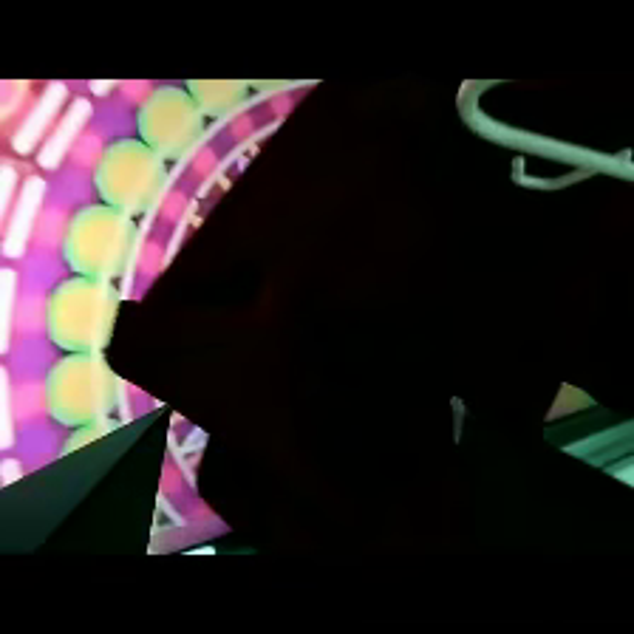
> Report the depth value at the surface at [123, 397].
about 12.9 inches
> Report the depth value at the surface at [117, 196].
about 12.4 inches
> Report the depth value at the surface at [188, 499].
about 13.9 inches
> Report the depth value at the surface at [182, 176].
about 13.1 inches
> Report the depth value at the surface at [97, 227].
about 12.2 inches
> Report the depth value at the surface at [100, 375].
about 12.6 inches
